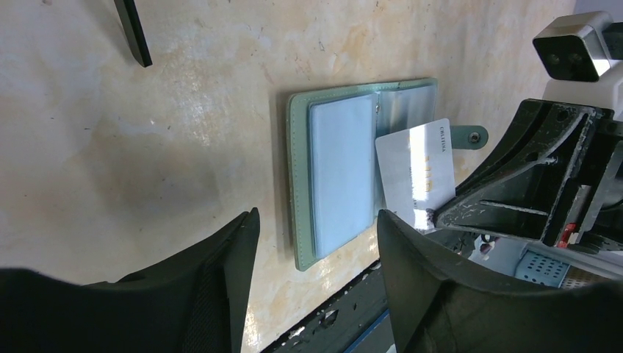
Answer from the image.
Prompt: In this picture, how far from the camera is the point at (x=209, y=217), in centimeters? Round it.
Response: 15

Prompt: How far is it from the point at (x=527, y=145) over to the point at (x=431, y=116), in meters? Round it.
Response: 0.07

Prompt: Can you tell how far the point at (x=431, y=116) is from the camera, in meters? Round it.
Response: 0.26

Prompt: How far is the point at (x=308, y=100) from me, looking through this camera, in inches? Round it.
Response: 7

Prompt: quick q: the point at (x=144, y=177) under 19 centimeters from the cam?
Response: yes

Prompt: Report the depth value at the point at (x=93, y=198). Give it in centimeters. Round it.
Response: 12

